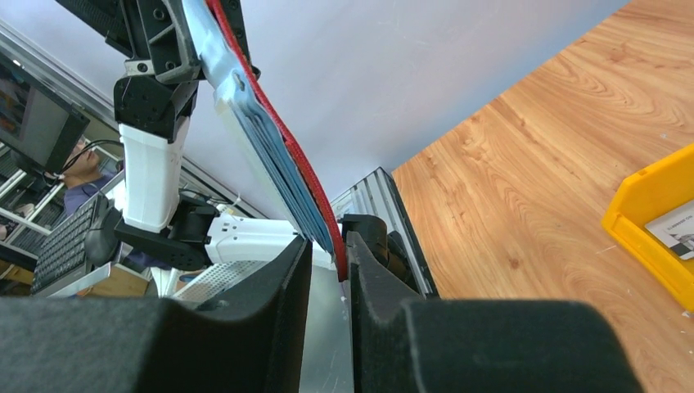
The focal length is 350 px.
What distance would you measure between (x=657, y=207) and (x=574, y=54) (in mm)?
372

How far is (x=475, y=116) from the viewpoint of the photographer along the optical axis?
2.317ft

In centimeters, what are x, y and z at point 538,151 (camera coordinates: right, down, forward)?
(31.0, -6.8, 55.7)

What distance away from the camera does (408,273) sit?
57.0cm

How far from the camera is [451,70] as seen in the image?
2.291ft

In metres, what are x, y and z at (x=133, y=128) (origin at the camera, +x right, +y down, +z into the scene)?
(-0.213, -0.067, 0.354)

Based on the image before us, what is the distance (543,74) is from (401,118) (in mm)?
276

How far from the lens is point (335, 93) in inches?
27.62

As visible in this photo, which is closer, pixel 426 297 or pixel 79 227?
pixel 426 297

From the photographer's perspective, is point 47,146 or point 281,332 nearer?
point 281,332

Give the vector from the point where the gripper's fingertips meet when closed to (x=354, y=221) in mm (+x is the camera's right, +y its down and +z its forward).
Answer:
(22, 20, 364)

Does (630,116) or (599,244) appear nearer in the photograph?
(599,244)

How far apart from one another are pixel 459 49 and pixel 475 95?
0.106m

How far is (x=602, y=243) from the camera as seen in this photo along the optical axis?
41.8 centimetres

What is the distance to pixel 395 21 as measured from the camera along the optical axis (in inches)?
24.91

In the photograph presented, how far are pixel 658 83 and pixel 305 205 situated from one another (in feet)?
1.977

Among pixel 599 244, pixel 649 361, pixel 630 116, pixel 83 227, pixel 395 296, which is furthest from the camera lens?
pixel 83 227

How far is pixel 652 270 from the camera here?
13.61 inches

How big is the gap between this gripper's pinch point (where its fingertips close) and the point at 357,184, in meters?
0.695

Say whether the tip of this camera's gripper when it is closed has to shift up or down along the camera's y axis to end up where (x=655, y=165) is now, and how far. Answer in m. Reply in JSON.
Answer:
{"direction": "up", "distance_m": 0.049}

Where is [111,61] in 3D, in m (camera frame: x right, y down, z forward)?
(-0.412, -0.235, 0.619)

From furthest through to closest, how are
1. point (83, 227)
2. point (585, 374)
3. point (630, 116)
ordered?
point (83, 227) → point (630, 116) → point (585, 374)

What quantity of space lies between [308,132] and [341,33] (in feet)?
0.675

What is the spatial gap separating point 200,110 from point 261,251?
13.67 inches

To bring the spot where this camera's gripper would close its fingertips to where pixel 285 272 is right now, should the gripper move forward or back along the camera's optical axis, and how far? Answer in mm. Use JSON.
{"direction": "back", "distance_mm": 51}

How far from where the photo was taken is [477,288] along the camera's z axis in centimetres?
49.0

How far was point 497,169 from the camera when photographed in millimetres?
591
